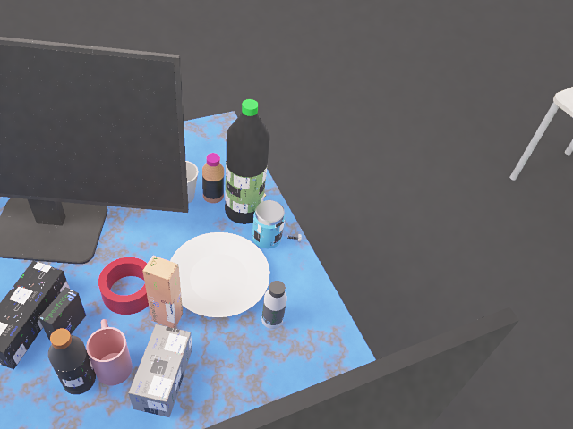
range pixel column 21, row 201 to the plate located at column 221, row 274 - 0.5 meters
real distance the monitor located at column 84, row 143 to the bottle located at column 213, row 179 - 0.3 meters
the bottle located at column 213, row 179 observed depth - 1.2 meters
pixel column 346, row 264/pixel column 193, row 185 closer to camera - pixel column 193, row 185
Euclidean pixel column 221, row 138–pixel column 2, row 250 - 0.6 meters
